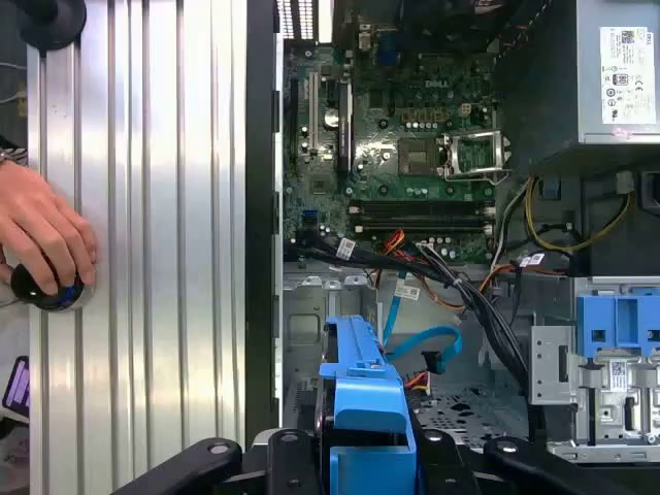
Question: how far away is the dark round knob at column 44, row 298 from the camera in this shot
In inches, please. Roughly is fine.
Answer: 16 inches or so.

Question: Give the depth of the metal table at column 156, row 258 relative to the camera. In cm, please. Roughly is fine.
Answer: 47 centimeters, roughly.

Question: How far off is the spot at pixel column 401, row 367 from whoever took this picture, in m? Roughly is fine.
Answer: Depth: 0.47 meters.

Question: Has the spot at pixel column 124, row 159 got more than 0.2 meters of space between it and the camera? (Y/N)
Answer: Y

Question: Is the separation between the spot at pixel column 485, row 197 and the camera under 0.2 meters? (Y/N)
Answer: N

